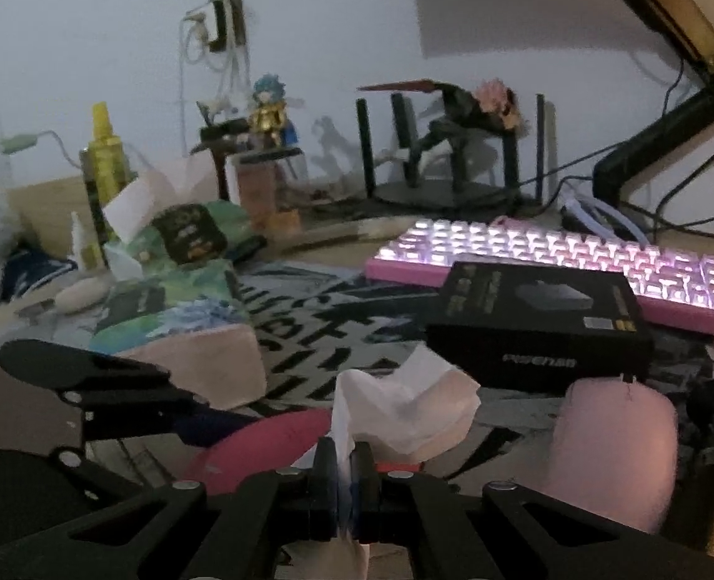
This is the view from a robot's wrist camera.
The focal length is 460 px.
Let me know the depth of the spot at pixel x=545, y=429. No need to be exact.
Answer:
About 8 inches
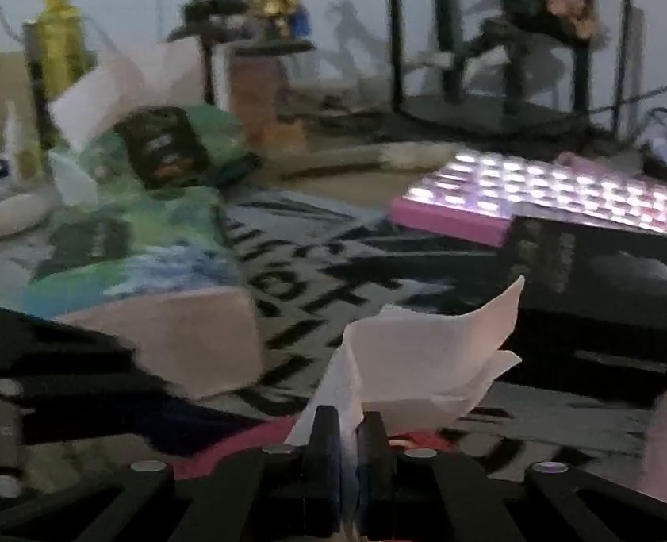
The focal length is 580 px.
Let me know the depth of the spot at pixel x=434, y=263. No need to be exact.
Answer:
About 14 inches
